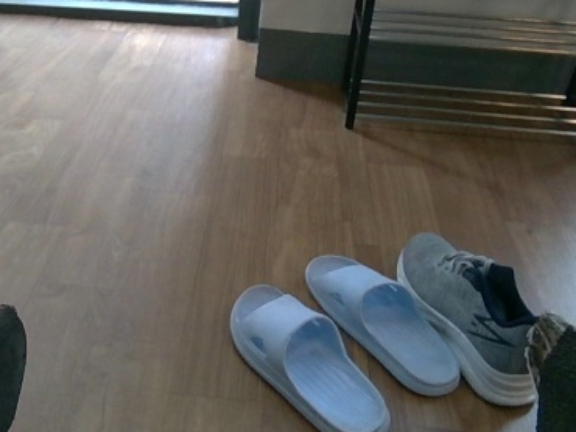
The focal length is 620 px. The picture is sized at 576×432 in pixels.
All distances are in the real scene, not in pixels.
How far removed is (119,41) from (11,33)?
0.308 meters

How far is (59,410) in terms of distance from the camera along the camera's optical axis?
2.140ft

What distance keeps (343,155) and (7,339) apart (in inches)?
42.08

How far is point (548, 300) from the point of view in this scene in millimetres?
860

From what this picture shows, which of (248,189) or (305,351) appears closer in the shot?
(305,351)

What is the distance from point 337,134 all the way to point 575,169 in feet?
1.380

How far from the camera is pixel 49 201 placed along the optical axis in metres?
0.955

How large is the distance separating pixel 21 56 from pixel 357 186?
92.4 centimetres

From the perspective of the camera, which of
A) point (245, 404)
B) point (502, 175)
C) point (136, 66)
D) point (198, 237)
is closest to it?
point (245, 404)

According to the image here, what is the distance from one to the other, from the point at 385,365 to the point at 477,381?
10.1 cm

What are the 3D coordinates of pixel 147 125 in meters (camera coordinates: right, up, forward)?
(-0.275, 0.176, 1.187)

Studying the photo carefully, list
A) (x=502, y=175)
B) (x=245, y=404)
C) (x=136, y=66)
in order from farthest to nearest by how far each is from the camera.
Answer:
(x=136, y=66), (x=502, y=175), (x=245, y=404)

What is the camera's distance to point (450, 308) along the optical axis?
0.773 metres

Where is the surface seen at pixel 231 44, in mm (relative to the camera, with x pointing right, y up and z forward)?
(-147, 441, 1583)

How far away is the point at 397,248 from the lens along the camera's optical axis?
36.28 inches

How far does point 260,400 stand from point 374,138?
64.6 cm

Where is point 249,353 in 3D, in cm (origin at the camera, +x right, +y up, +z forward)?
(-4.5, -15.9, 72.6)

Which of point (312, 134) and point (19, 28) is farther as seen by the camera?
point (19, 28)

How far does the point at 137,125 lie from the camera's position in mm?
1185

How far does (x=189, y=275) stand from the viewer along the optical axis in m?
0.839

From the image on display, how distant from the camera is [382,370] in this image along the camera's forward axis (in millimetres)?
740

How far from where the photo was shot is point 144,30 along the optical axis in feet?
5.414

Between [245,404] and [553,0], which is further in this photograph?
[553,0]
